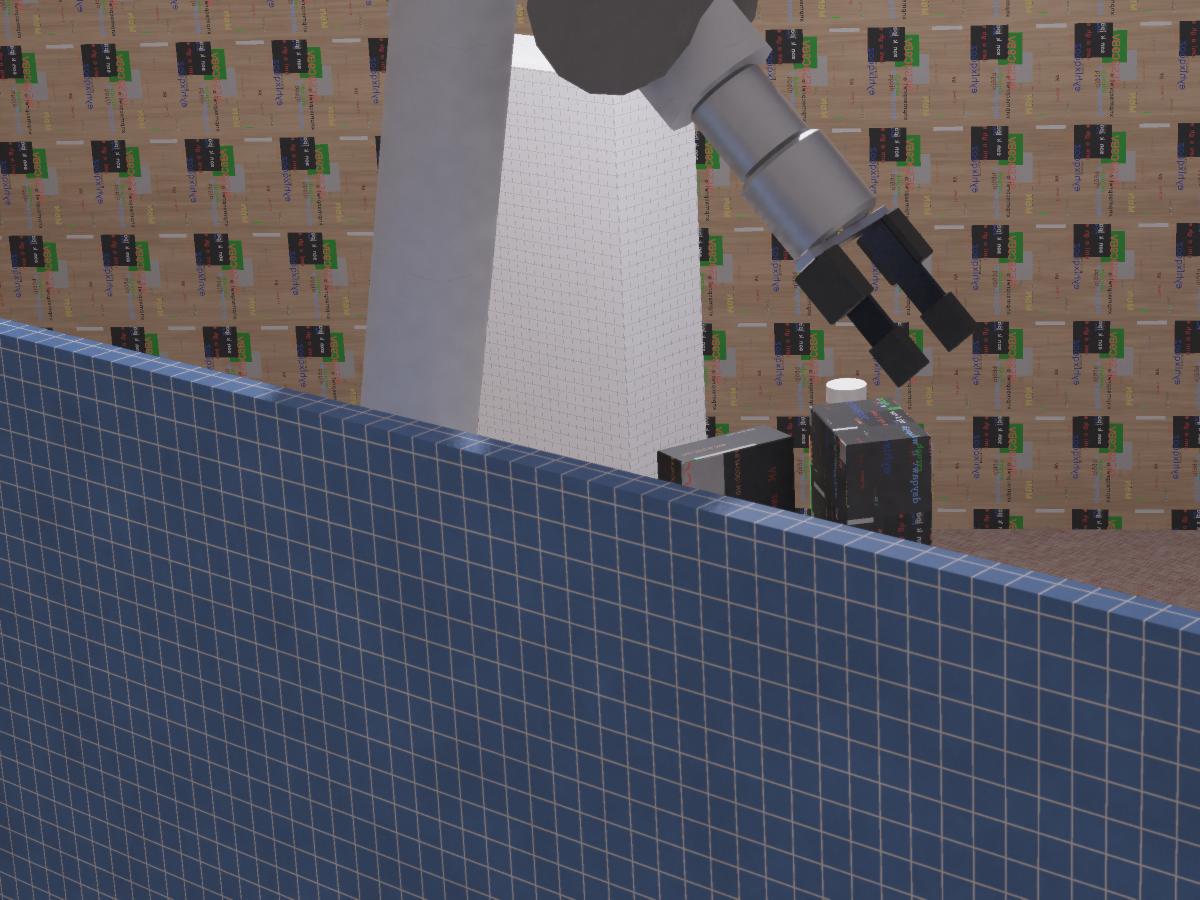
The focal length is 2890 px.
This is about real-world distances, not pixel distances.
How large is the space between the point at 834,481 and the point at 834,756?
0.76 metres

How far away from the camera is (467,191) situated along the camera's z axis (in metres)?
1.73

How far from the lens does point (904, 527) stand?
6.509 feet

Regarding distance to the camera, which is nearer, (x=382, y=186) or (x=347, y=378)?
(x=382, y=186)

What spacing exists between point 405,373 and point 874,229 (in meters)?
0.31

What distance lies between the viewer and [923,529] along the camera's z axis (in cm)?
198.7

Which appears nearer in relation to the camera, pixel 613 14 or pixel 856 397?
pixel 613 14

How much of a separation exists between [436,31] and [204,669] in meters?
0.41

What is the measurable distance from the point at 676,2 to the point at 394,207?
243mm

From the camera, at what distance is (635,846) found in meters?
1.35

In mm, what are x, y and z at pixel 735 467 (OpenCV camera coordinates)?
(92, 12, 1963)

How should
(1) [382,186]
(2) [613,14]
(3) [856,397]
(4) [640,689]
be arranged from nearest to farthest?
(4) [640,689] → (2) [613,14] → (1) [382,186] → (3) [856,397]

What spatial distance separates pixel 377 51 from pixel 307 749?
10.005ft

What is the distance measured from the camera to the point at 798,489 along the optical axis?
15.015 ft

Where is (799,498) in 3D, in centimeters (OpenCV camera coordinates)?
(31.6, 7.7, 458.1)

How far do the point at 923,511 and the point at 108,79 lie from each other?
109.97 inches

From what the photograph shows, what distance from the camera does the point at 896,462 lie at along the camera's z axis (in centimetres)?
196.8

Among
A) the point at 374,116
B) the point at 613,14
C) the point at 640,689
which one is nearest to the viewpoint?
the point at 640,689

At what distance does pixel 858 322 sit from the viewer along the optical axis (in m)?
1.62

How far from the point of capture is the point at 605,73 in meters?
1.62

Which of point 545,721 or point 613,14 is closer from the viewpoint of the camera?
point 545,721

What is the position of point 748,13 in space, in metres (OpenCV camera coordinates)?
(0.086, -0.253, 1.675)

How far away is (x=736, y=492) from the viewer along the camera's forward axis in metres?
1.97
